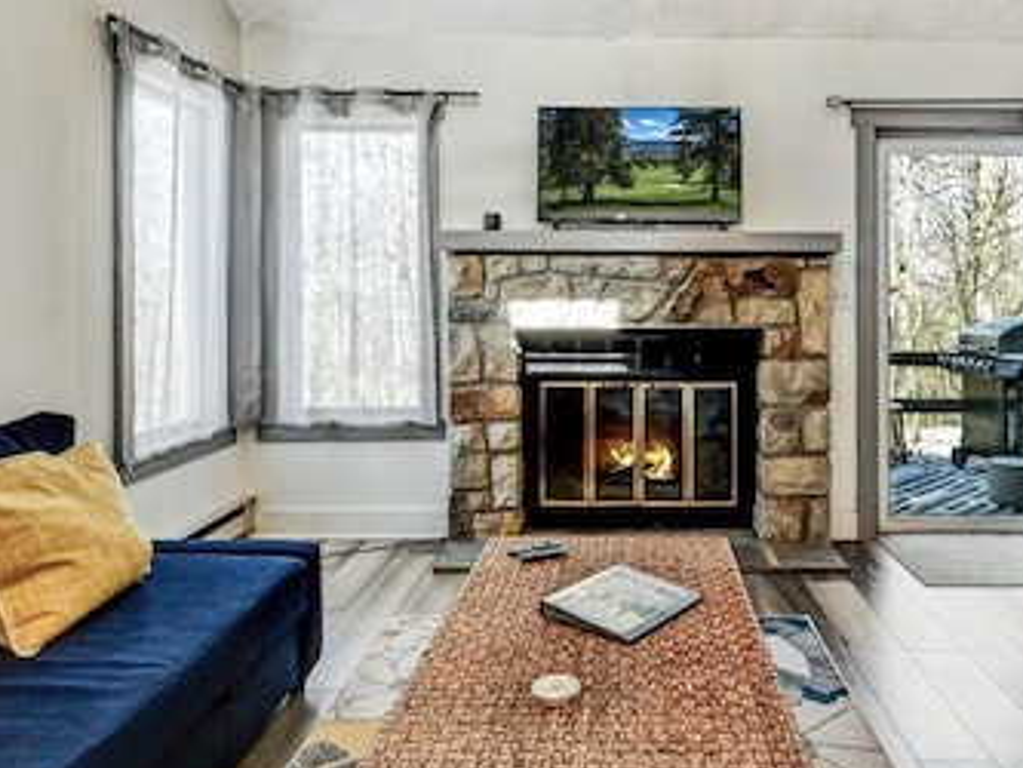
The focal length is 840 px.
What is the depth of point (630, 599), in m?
2.094
